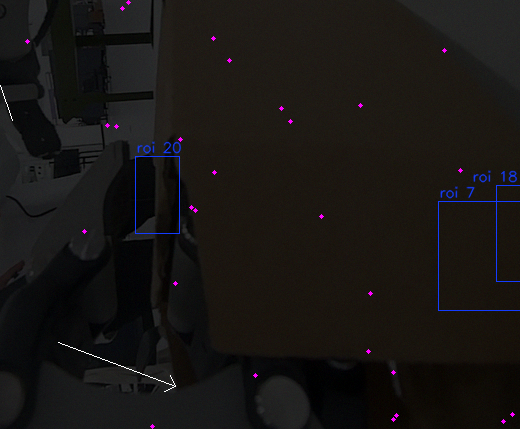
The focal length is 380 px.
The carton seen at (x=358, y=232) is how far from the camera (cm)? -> Approx. 7.2 cm.
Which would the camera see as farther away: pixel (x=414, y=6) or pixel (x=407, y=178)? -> Pixel (x=414, y=6).
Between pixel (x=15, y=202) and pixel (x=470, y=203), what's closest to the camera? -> Pixel (x=470, y=203).
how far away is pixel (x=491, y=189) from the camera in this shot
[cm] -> Approx. 8.1 cm.
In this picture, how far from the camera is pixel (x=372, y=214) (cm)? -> Approx. 7.4 cm.
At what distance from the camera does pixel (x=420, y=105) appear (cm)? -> Approx. 9.0 cm.
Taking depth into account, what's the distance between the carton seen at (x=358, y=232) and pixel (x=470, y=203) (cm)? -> Approx. 2.4 cm.
